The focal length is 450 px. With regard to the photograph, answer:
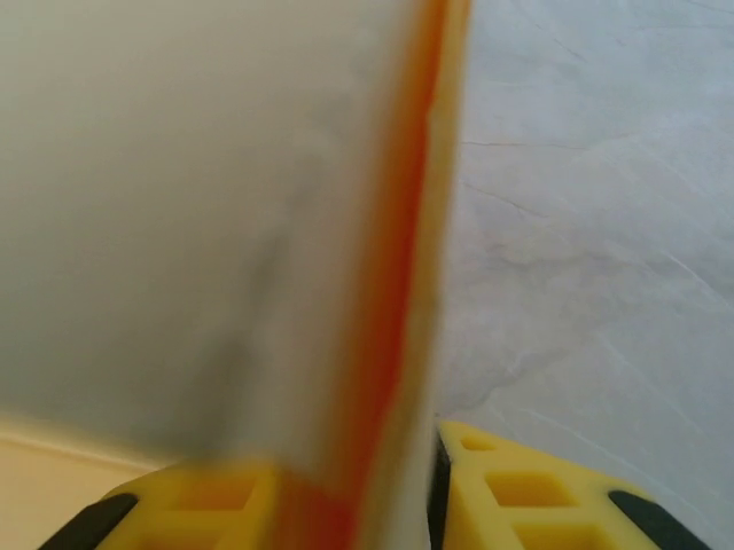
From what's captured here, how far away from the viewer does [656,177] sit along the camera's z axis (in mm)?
141

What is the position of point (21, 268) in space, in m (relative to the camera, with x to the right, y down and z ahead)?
(-0.110, -0.003, 0.145)

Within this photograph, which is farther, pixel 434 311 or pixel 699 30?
pixel 699 30

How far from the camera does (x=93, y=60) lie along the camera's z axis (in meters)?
0.17

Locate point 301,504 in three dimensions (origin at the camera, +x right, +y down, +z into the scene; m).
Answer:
(-0.011, 0.040, 0.079)

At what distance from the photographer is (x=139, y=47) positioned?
0.17m

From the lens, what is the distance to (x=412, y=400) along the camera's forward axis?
126 mm

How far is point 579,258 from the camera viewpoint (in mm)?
136

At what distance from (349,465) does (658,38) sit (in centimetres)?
17.5

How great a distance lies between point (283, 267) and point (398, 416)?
56 millimetres

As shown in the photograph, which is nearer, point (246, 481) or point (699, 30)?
point (246, 481)

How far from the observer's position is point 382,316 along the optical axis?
133mm

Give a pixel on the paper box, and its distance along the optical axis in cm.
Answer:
(207, 230), 14.5 cm

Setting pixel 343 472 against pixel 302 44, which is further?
pixel 302 44

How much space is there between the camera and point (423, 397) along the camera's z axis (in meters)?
0.13

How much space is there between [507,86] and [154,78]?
0.13 metres

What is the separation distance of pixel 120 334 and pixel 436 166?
11.2 centimetres

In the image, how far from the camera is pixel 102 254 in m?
0.14
